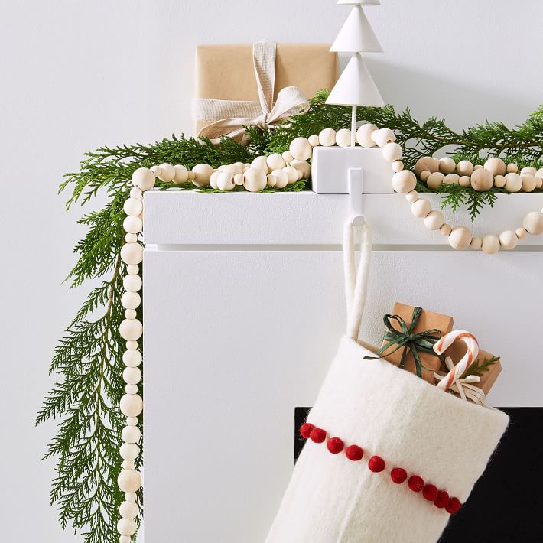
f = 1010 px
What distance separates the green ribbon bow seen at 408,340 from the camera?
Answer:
107.9 centimetres
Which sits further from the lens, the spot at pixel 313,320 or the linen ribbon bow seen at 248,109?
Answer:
the linen ribbon bow seen at 248,109
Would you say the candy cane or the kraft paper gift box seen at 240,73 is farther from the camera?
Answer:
the kraft paper gift box
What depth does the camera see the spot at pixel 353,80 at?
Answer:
110.3 centimetres
